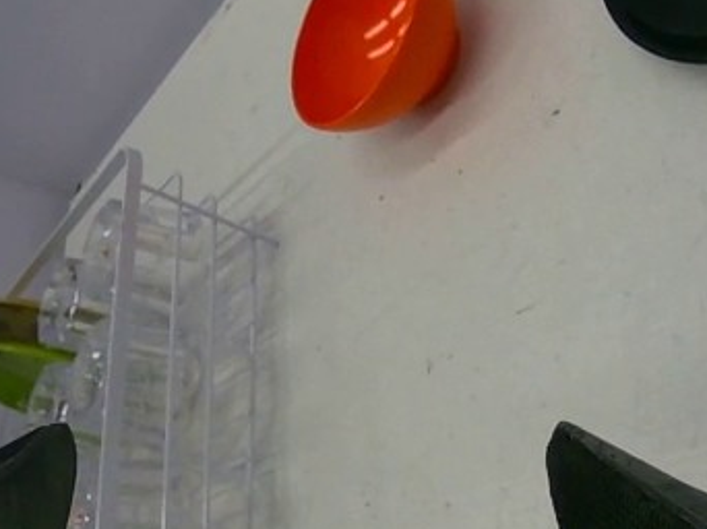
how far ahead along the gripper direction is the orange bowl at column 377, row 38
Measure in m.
~0.322 m
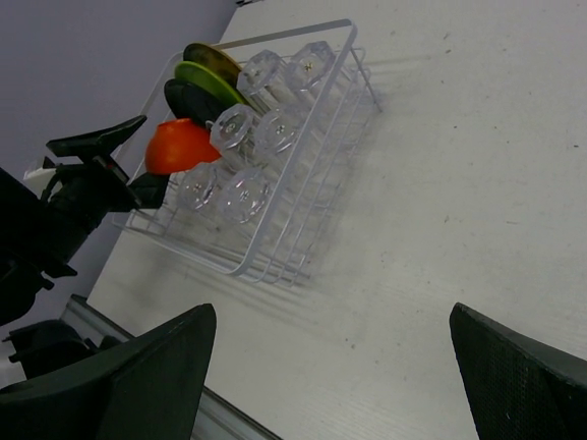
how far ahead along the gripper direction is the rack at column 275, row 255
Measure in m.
~0.245 m
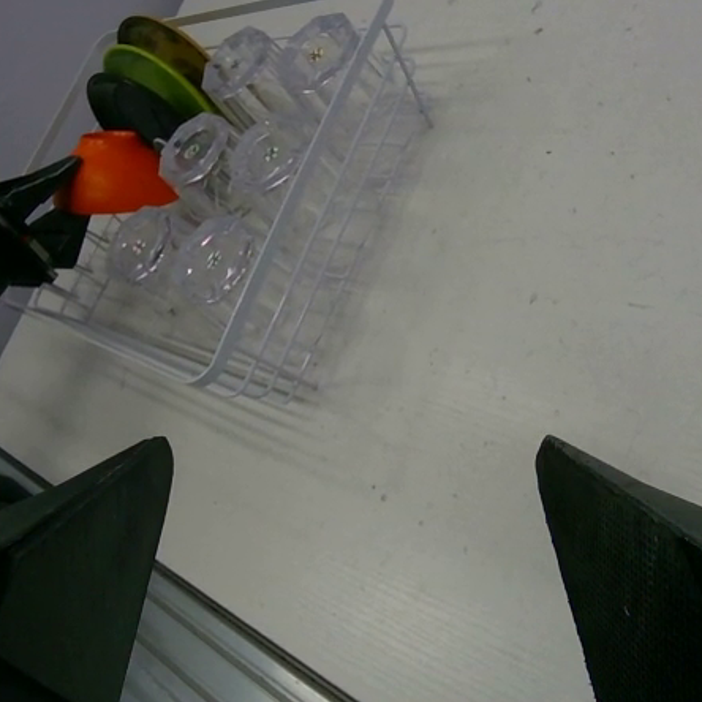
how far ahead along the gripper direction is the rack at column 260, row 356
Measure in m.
~0.239 m
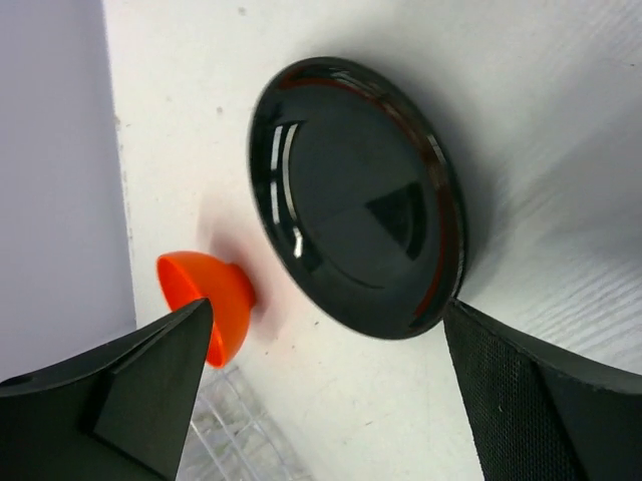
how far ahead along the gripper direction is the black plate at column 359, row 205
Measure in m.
~0.070 m
